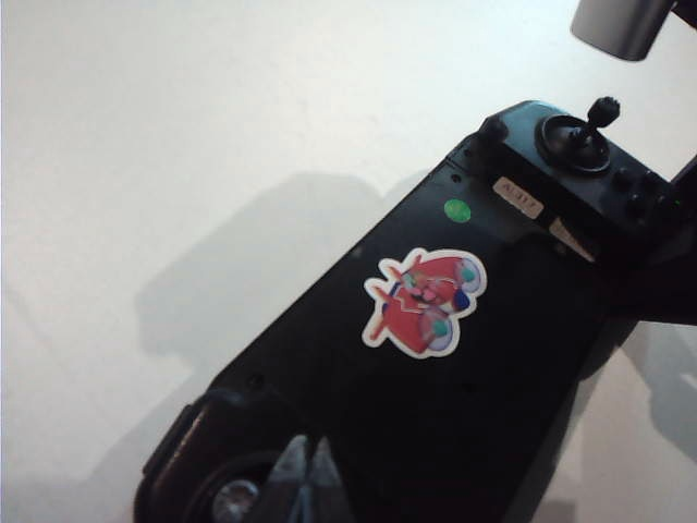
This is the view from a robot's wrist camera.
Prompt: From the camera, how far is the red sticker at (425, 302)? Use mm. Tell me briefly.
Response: 155 millimeters, roughly.

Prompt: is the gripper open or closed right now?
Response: The gripper looks closed, or very nearly so, with its two tips almost together.

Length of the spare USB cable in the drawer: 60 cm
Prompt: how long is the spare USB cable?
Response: 60 cm

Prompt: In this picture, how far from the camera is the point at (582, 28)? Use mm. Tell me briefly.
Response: About 149 millimeters.

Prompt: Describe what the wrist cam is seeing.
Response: A black handheld controller-like device with a thumbstick and a colorful cartoon sticker lies at an angle over a white surface, with gripper tips at the bottom edge.

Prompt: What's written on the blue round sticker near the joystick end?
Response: The round sticker is green, not blue.

